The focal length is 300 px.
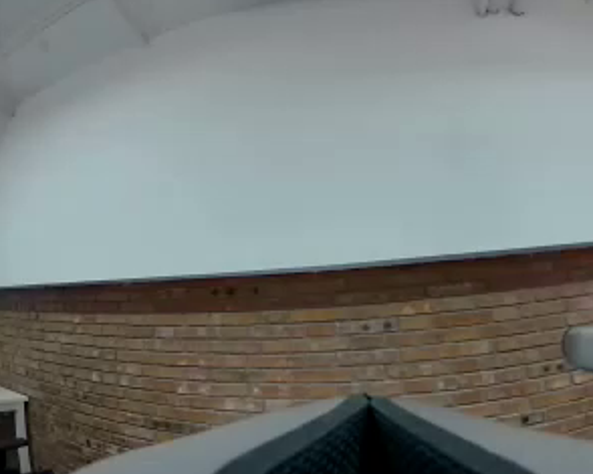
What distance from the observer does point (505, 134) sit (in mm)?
1035

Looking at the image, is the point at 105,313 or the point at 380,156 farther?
the point at 105,313

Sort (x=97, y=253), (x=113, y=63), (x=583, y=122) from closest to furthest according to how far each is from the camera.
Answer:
(x=583, y=122)
(x=97, y=253)
(x=113, y=63)

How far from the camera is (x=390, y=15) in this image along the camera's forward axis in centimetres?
142.3

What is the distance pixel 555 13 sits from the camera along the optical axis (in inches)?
45.28

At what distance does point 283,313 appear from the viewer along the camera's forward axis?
1.236 meters

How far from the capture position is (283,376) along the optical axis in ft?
3.789

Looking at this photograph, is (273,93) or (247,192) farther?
(273,93)

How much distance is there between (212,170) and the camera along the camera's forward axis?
1378 mm

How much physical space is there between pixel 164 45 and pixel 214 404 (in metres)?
2.161

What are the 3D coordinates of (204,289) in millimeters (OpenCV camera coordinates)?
(-415, 232, 1377)

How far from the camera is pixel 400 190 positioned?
43.01 inches

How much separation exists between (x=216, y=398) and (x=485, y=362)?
1.091 m

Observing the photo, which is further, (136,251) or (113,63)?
(113,63)

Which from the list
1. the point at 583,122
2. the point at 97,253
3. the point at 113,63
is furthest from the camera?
the point at 113,63

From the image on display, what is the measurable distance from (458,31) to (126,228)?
1.938 meters

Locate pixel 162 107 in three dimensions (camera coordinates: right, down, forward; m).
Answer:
(-0.765, -0.711, 1.639)

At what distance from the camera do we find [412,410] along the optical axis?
8.7cm

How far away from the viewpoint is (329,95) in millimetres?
1329

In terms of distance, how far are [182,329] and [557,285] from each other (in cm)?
162.2

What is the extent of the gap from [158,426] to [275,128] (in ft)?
4.743

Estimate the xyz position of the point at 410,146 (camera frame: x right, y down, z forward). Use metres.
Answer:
(0.446, -0.372, 1.137)
